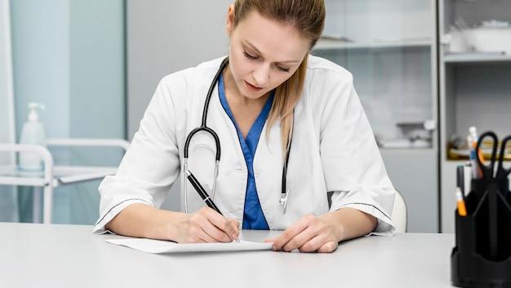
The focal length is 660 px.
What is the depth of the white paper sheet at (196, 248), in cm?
106.1
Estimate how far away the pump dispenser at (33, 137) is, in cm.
222.9
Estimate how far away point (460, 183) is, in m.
0.829
